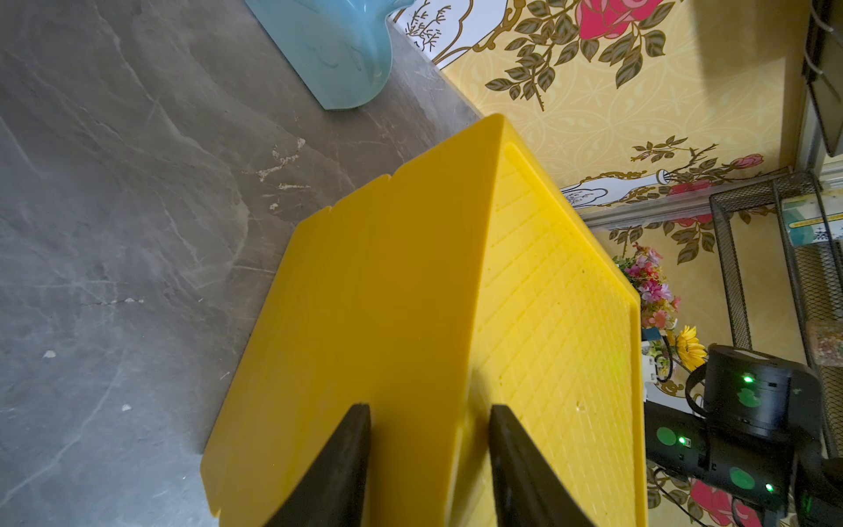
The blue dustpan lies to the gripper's left.
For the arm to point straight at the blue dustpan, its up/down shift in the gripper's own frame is 14.3cm up.
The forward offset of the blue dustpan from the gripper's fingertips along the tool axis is 31.8cm.
